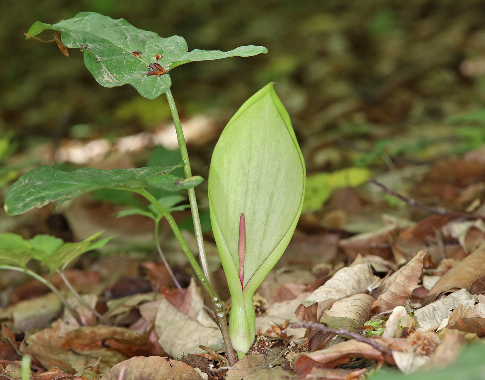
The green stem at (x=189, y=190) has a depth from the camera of 38.3 cm.
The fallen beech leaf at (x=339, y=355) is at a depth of 33.0 cm.
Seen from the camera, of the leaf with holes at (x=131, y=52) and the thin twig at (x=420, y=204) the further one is the thin twig.
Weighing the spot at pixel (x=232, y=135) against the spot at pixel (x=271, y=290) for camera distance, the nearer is the spot at pixel (x=232, y=135).
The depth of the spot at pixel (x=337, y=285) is 42.4 cm.
